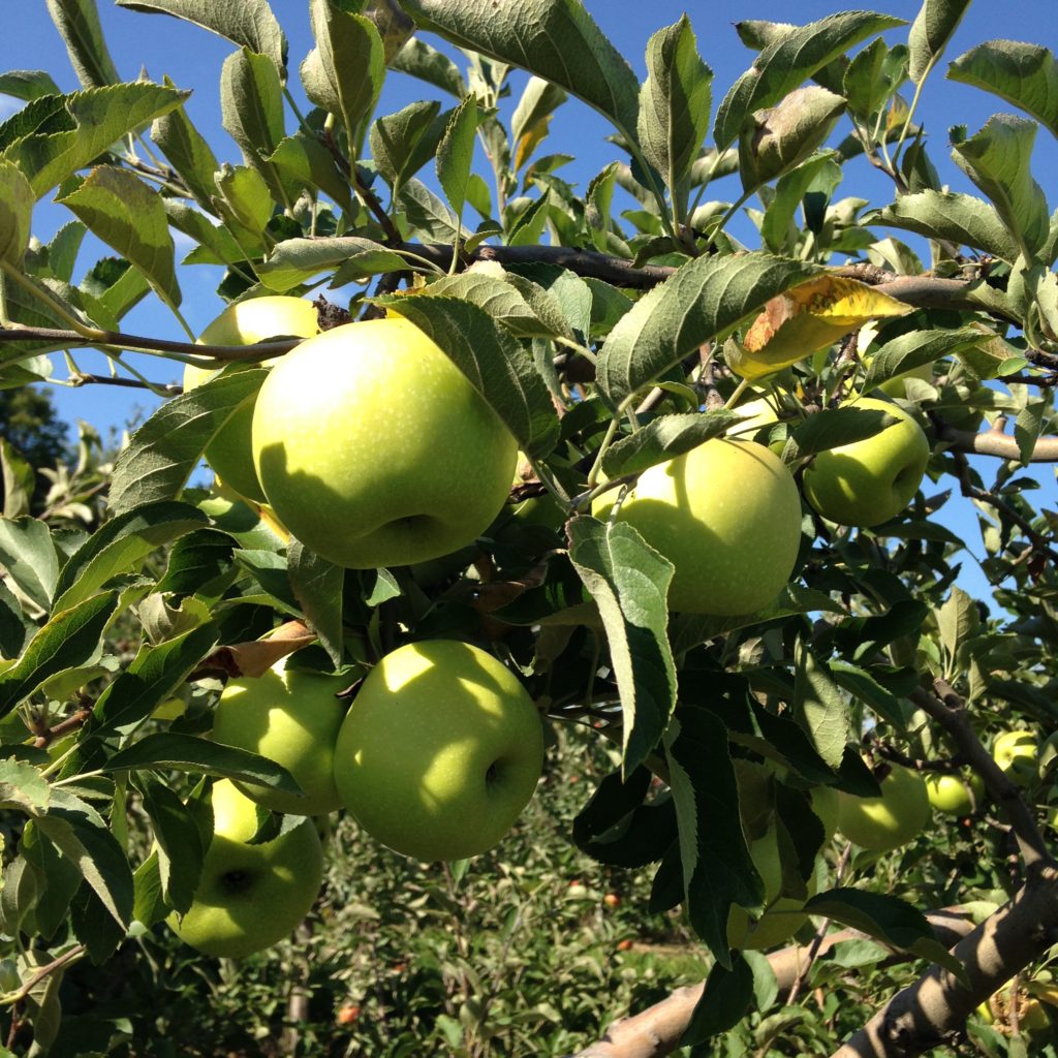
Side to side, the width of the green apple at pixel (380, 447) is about 79 millimetres.
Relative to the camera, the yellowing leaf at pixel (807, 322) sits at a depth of 501 millimetres.
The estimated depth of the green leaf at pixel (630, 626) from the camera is 471 millimetres.
